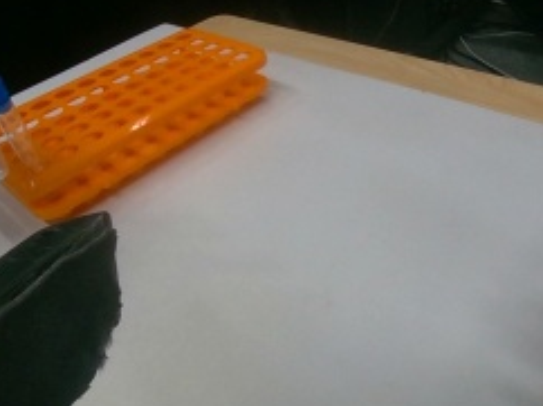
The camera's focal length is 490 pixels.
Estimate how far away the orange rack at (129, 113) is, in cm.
41.9
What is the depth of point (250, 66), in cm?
44.0
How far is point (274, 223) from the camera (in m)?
0.347
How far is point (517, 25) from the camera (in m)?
1.945
